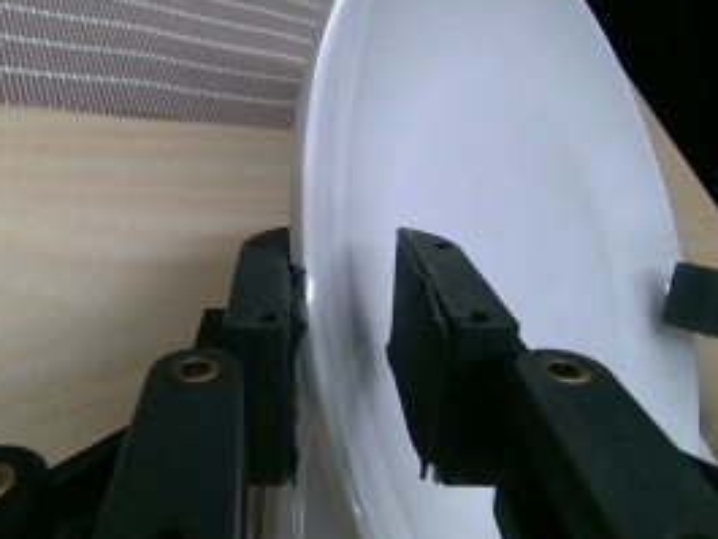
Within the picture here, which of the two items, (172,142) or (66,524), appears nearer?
(66,524)

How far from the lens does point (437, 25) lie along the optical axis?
0.174 meters

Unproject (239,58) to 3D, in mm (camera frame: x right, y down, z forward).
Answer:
(-46, -82, 221)

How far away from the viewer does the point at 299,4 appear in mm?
264

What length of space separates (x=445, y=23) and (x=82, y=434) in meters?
0.149

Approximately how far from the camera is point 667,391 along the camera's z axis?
22.3 cm

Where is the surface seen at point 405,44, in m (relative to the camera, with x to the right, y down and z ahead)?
(0.013, -0.064, 0.166)

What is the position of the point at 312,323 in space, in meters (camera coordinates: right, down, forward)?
(-0.008, 0.009, 0.094)

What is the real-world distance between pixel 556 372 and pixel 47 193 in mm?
133

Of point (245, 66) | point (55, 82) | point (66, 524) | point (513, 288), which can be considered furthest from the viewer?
point (245, 66)

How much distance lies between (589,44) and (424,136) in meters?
0.085

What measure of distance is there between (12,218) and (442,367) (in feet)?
0.386

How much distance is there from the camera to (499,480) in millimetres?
77

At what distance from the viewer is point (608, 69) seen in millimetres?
217

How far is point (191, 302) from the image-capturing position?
0.160 metres

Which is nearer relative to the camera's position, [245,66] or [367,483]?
[367,483]

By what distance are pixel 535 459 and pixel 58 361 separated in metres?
0.110

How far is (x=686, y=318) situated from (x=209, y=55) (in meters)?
0.196

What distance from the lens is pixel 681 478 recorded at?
0.056 meters

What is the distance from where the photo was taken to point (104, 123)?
16.9 cm

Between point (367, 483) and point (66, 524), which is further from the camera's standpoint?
point (367, 483)

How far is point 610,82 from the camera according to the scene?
0.218 m

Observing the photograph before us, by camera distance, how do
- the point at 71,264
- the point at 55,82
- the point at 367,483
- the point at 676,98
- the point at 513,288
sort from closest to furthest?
the point at 367,483 < the point at 71,264 < the point at 55,82 < the point at 513,288 < the point at 676,98
